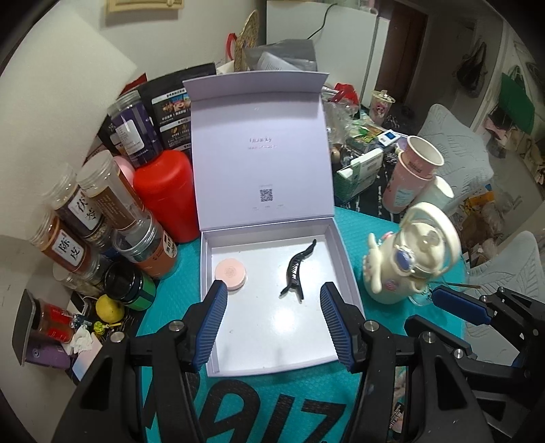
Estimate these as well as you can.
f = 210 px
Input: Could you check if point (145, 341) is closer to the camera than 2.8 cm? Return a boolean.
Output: false
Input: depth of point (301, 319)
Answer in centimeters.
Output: The depth is 31 cm.
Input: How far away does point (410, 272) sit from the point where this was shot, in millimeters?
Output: Roughly 211 mm from the viewpoint.
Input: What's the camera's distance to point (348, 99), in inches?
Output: About 24 in.
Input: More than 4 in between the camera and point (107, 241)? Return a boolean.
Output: true
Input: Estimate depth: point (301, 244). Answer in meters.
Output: The depth is 0.38 m.
